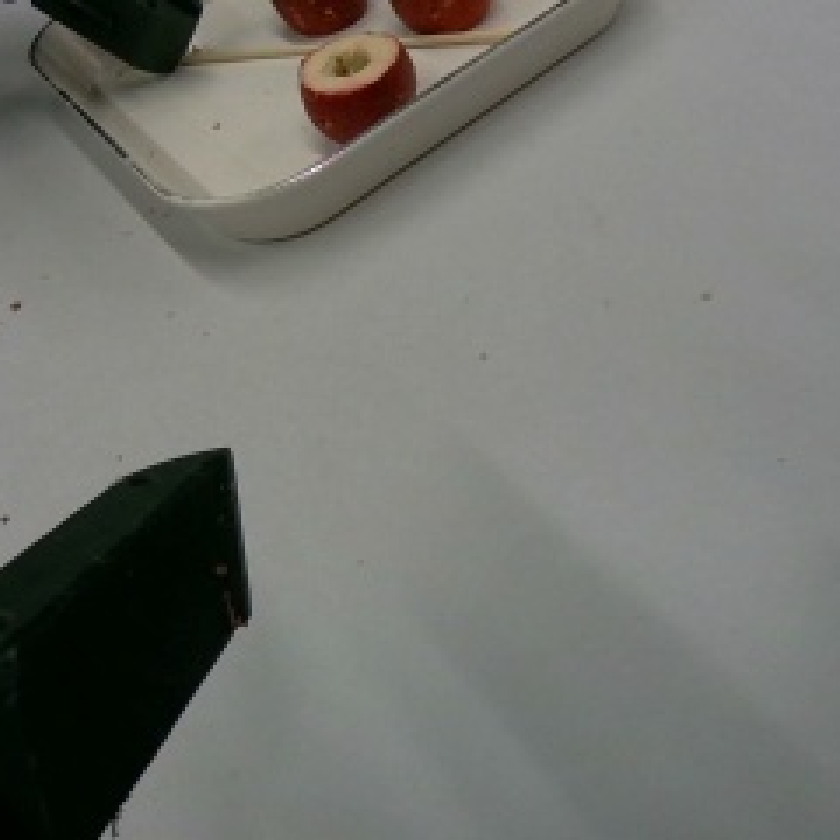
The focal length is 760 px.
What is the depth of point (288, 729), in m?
0.119
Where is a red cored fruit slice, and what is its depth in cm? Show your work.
Pixel: (362, 68)
Endpoints: (308, 107), (408, 57)
Apparent size = sqrt((408 - 308)**2 + (107 - 57)**2) = 112 px
Physical size ~ 2.8 cm
Distance = focal length * physical size / apparent size = 760 * 2.8 / 112 = 19.0 cm
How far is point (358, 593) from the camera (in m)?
0.131
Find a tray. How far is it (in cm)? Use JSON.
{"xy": [208, 131], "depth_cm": 21.8}
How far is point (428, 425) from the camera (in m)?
0.148
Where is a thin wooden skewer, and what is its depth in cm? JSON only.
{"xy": [201, 57], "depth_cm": 24.4}
